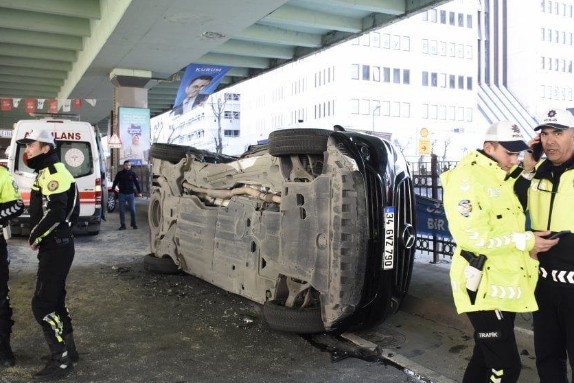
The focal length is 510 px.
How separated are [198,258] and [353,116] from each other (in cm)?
4501

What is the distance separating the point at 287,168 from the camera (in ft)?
15.7

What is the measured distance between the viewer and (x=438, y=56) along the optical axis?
5485cm

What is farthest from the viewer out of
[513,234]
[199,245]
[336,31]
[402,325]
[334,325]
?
[336,31]

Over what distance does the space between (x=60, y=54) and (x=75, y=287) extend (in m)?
10.3

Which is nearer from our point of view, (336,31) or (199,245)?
(199,245)

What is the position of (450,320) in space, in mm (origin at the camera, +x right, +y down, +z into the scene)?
(1648, 1307, 5159)

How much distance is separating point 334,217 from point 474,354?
1517 mm

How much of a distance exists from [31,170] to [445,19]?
52757mm

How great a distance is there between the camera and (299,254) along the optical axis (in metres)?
4.43

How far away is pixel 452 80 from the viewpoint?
56164 millimetres

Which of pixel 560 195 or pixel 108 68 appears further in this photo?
pixel 108 68

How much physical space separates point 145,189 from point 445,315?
22107 millimetres

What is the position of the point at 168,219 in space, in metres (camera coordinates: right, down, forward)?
(-1.63, 0.39, 7.03)

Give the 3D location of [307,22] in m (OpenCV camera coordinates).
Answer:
(0.48, -4.02, 12.15)

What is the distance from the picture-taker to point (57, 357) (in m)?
3.87

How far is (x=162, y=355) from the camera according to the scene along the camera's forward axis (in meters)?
4.29

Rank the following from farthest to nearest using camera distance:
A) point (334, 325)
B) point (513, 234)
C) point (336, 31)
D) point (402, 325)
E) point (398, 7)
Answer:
1. point (336, 31)
2. point (398, 7)
3. point (402, 325)
4. point (334, 325)
5. point (513, 234)

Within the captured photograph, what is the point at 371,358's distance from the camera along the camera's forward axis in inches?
166

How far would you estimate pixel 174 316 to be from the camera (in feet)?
17.8

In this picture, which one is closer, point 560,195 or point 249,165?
point 560,195

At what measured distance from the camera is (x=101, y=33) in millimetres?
11502

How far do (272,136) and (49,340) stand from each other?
247cm
